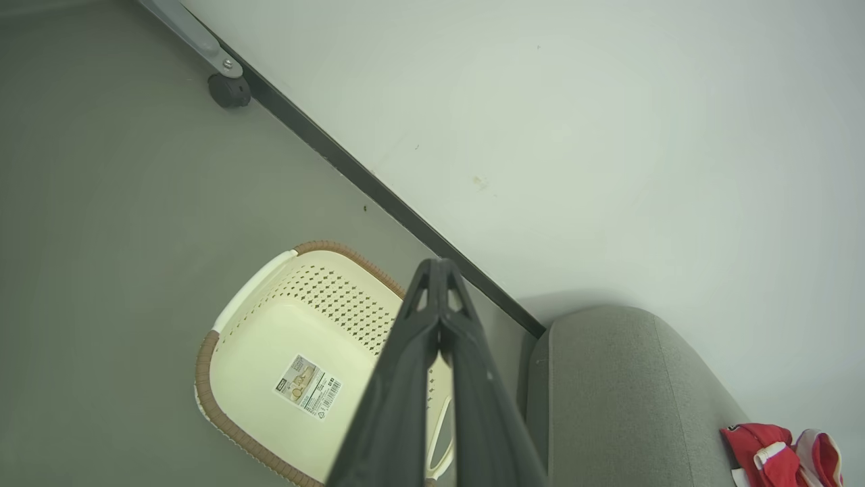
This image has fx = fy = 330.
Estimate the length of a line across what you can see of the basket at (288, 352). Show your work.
Actual size: about 23.5 cm
Edge pixels: (247, 451), (335, 244)
Apparent size = sqrt((335 - 247)^2 + (451 - 244)^2) = 225 px
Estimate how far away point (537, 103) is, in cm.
49.9
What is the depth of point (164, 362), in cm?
36.4
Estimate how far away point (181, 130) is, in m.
0.480
